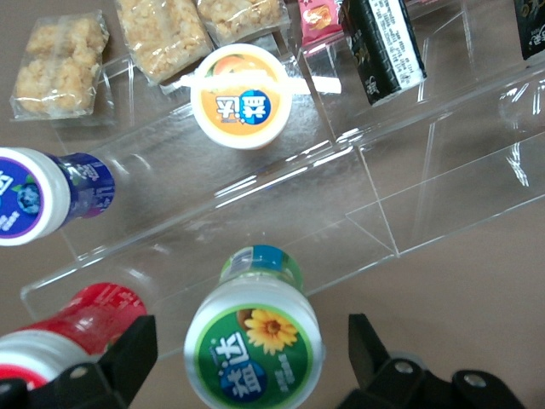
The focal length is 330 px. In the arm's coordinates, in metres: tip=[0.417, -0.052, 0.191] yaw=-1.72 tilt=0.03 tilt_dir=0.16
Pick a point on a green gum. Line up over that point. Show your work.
Green gum: at (255, 344)
Going straight down, the gripper lands at: (255, 317)
Offset right in the image ≈ 0.003 m
Offset up in the image ≈ 0.003 m
Image right, in the arm's axes = (cos(yaw), sin(yaw)) = (cos(-1.72), sin(-1.72)) = (-0.149, -0.989)
Image up, in the arm's axes = (-sin(yaw), cos(yaw)) = (0.989, -0.149)
Move = offset right × image right + offset up × image up = 0.003 × (-0.149, -0.989) + 0.003 × (0.989, -0.149) = (0.003, -0.003) m
Target = tip + move = (0.417, -0.052) + (0.003, -0.003) = (0.420, -0.055) m
Length of the move = √(0.003² + (-0.003)²) = 0.004 m
Lined up before moving (within 0.02 m)? 0.004 < 0.02, so yes
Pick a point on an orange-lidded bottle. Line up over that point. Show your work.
Orange-lidded bottle: at (240, 95)
Going straight down, the gripper lands at: (255, 317)
Offset right in the image ≈ -0.007 m
Offset up in the image ≈ 0.108 m
Image right, in the arm's axes = (cos(yaw), sin(yaw)) = (cos(-1.72), sin(-1.72)) = (-0.149, -0.989)
Image up, in the arm's axes = (-sin(yaw), cos(yaw)) = (0.989, -0.149)
Move = offset right × image right + offset up × image up = -0.007 × (-0.149, -0.989) + 0.108 × (0.989, -0.149) = (0.108, -0.009) m
Target = tip + move = (0.417, -0.052) + (0.108, -0.009) = (0.525, -0.061) m
Length of the move = √(0.108² + (-0.009)²) = 0.108 m
Lined up before moving (within 0.02 m)? 0.108 ≥ 0.02, so no
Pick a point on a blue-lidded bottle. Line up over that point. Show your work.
Blue-lidded bottle: at (34, 196)
Going straight down, the gripper lands at: (255, 317)
Offset right in the image ≈ -0.122 m
Offset up in the image ≈ 0.058 m
Image right, in the arm's axes = (cos(yaw), sin(yaw)) = (cos(-1.72), sin(-1.72)) = (-0.149, -0.989)
Image up, in the arm's axes = (-sin(yaw), cos(yaw)) = (0.989, -0.149)
Move = offset right × image right + offset up × image up = -0.122 × (-0.149, -0.989) + 0.058 × (0.989, -0.149) = (0.076, 0.112) m
Target = tip + move = (0.417, -0.052) + (0.076, 0.112) = (0.493, 0.060) m
Length of the move = √(0.076² + 0.112²) = 0.135 m
Lined up before moving (within 0.02 m)? 0.135 ≥ 0.02, so no
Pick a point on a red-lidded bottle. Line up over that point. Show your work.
Red-lidded bottle: at (77, 328)
Going straight down, the gripper lands at: (255, 317)
Offset right in the image ≈ -0.082 m
Offset up in the image ≈ -0.002 m
Image right, in the arm's axes = (cos(yaw), sin(yaw)) = (cos(-1.72), sin(-1.72)) = (-0.149, -0.989)
Image up, in the arm's axes = (-sin(yaw), cos(yaw)) = (0.989, -0.149)
Move = offset right × image right + offset up × image up = -0.082 × (-0.149, -0.989) + (-0.002) × (0.989, -0.149) = (0.010, 0.081) m
Target = tip + move = (0.417, -0.052) + (0.010, 0.081) = (0.427, 0.029) m
Length of the move = √(0.010² + 0.081²) = 0.082 m
Lined up before moving (within 0.02 m)? 0.082 ≥ 0.02, so no
